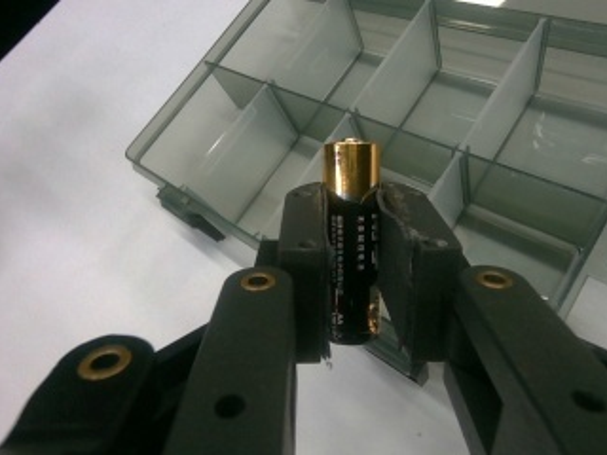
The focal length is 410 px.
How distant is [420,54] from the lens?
0.186 meters

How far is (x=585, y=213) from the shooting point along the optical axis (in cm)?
12.6

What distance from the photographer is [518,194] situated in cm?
14.1

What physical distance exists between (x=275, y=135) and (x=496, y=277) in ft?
0.508

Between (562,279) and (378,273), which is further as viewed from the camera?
(562,279)

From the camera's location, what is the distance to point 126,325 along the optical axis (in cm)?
21.6

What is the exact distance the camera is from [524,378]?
0.049 metres

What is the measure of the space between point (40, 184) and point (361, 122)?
24.6 cm

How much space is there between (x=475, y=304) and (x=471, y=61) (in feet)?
0.565

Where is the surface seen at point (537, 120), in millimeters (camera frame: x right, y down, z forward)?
(104, -47, 177)

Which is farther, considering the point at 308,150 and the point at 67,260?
the point at 67,260

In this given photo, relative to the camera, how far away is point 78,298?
0.775ft

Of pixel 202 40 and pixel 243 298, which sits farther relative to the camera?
pixel 202 40

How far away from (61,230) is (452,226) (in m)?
0.236

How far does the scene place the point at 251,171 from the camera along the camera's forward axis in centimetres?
20.7

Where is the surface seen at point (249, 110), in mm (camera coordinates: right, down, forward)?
(-24, -53, 188)

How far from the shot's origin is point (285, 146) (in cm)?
21.6

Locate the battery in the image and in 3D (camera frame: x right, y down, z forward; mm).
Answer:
(351, 179), at (10, -10, 87)
